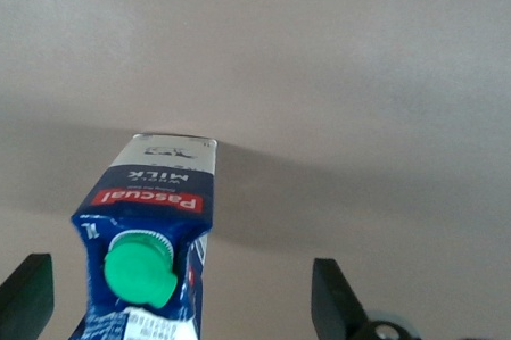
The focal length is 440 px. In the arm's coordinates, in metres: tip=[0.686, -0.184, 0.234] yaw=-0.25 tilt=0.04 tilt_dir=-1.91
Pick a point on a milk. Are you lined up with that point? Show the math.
Milk: pixel (145, 247)
Where the gripper would land: (189, 229)
Offset right in the picture ≈ -0.021 m
Offset up in the picture ≈ -0.004 m
Picture right, in the arm's axes = (cos(yaw), sin(yaw)) = (cos(-0.25), sin(-0.25)) = (0.969, -0.247)
Picture up, in the arm's axes = (-sin(yaw), cos(yaw)) = (0.247, 0.969)
Move = offset right × picture right + offset up × picture up = -0.021 × (0.969, -0.247) + (-0.004) × (0.247, 0.969) = (-0.021, 0.001) m
Target = tip + move = (0.686, -0.184) + (-0.021, 0.001) = (0.665, -0.183) m
Distance to move = √((-0.021)² + 0.001²) = 0.021 m
Lined up (within 0.02 m)? 0.021 ≥ 0.02, so no
